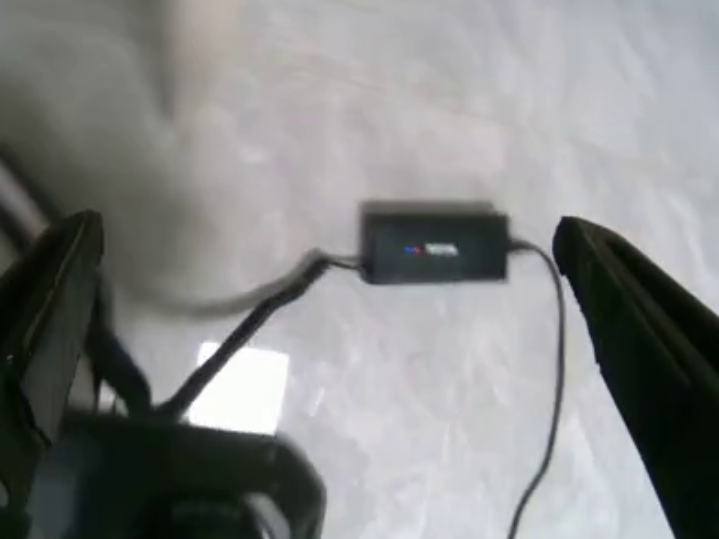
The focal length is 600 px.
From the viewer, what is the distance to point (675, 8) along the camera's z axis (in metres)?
0.96

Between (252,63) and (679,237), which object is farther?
(679,237)

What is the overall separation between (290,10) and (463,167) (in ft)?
1.07

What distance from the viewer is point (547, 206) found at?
93.0 centimetres

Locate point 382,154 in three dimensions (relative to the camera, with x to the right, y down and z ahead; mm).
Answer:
(29, -161, 847)

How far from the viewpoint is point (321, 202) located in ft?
2.72

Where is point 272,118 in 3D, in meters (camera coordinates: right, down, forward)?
(-0.119, -0.204, 0.795)

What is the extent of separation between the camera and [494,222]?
33.32 inches

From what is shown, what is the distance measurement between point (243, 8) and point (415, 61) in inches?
9.80

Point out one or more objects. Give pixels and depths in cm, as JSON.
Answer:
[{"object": "black power brick", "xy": [435, 244], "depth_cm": 82.6}]

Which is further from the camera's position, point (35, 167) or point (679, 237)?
point (679, 237)

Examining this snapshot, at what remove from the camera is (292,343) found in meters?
0.83

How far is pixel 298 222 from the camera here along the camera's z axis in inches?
32.34

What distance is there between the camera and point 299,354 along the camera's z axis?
0.84 m

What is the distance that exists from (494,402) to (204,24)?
678 millimetres

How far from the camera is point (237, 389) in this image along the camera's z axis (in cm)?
81.9

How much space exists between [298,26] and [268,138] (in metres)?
0.15
